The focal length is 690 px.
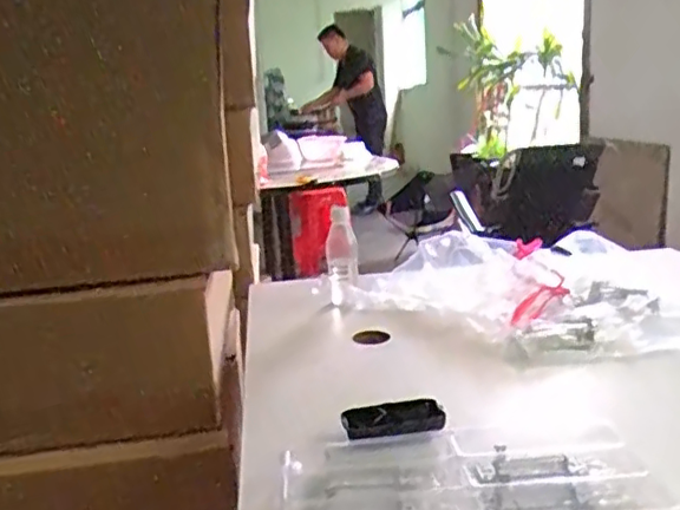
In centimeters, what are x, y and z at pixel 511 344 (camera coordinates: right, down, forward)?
(24.5, 12.7, 97.7)

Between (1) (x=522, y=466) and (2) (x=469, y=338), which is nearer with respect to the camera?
(1) (x=522, y=466)

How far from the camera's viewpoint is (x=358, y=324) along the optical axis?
1124 mm

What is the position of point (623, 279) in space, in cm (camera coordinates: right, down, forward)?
(48.0, 4.1, 116.0)

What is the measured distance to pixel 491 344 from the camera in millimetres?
982

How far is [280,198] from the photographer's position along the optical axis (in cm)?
292.4

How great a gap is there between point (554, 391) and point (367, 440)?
0.909 ft

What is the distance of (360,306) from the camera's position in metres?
1.173

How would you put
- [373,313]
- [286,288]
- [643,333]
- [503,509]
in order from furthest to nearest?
1. [286,288]
2. [373,313]
3. [643,333]
4. [503,509]

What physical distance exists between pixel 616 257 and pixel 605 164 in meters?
1.287

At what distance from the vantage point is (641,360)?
0.904 m

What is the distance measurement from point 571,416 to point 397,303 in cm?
45.4

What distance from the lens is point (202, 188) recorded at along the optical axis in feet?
2.575

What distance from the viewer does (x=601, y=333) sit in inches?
37.77

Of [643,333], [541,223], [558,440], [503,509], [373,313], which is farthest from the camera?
[541,223]

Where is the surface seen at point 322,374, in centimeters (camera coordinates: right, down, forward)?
(-2.5, 17.5, 99.9)

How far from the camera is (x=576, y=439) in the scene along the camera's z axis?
2.308ft

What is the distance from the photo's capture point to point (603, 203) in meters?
2.482

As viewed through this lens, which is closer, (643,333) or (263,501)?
(263,501)

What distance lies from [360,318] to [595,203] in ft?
5.473

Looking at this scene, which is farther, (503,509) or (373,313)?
(373,313)

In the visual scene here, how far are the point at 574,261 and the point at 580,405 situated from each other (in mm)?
475

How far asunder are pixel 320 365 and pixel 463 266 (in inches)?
13.70
